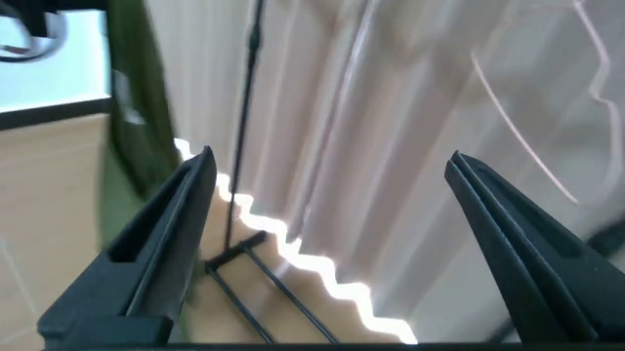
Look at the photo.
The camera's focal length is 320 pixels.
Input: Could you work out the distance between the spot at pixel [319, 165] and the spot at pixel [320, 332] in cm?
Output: Roughly 52.6 cm.
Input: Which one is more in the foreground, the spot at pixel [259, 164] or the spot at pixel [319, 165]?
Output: It's the spot at pixel [319, 165].
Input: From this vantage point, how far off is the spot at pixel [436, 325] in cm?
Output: It's about 101.1 cm away.
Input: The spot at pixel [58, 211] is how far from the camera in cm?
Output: Depth: 113.1 cm.
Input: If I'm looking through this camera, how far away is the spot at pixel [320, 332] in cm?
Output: It's roughly 99.0 cm from the lens.
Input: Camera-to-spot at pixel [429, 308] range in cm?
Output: Close to 99.7 cm.
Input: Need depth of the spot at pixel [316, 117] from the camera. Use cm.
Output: The spot at pixel [316, 117] sits about 94.3 cm away.
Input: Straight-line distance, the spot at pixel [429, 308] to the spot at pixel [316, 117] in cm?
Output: The distance is about 68.9 cm.
